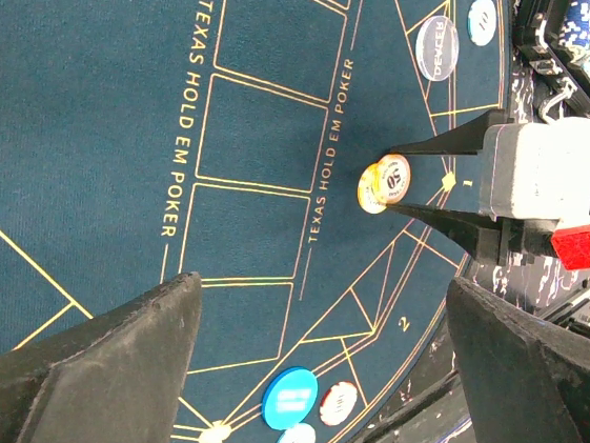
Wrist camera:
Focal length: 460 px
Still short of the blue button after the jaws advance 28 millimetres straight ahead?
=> yes
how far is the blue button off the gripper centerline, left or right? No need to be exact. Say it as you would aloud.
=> twenty-six millimetres left
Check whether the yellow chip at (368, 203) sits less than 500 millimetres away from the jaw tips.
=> yes
